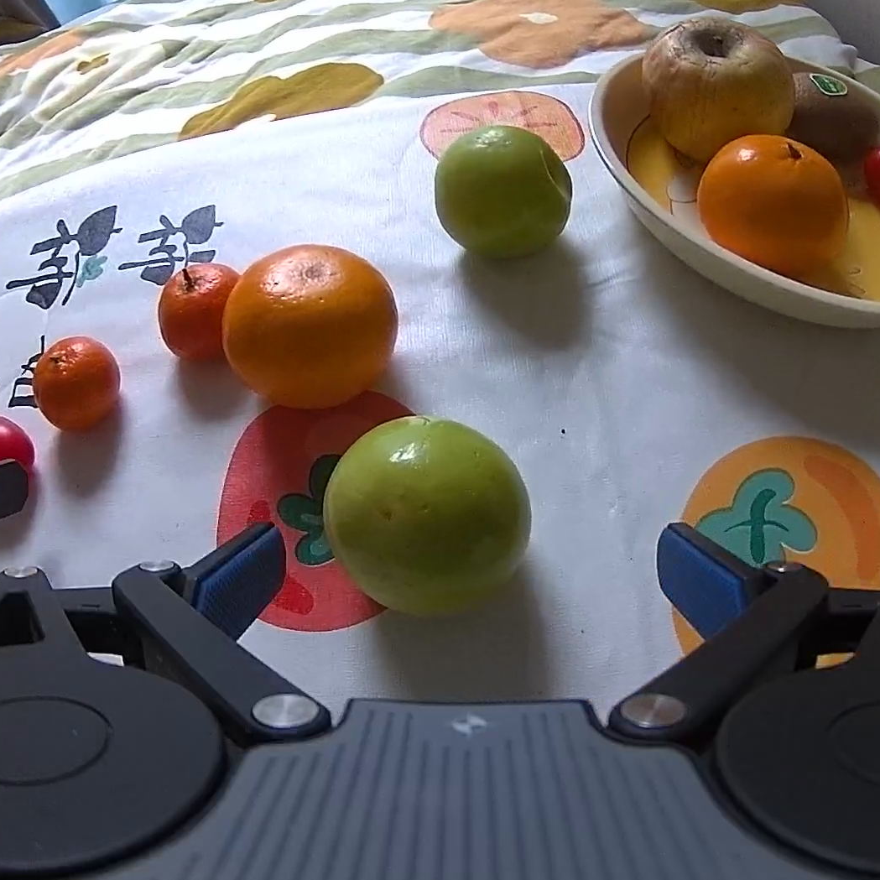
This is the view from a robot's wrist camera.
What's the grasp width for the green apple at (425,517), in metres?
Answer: 0.05
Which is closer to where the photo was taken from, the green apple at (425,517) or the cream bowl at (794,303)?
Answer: green apple
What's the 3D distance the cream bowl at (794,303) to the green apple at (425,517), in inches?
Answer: 6
